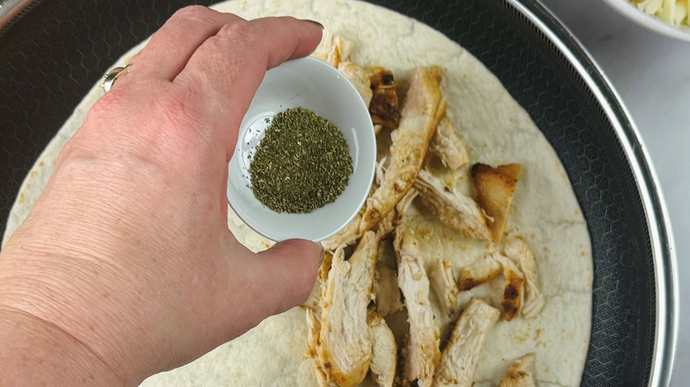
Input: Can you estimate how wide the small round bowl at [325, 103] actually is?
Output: About 6.7 cm, judging by the image.
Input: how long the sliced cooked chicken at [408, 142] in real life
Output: I make the sliced cooked chicken at [408, 142] about 6.7 cm.
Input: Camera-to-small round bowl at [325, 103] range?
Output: Estimated at 25.7 cm.
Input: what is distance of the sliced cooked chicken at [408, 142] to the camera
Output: Close to 25.8 cm.
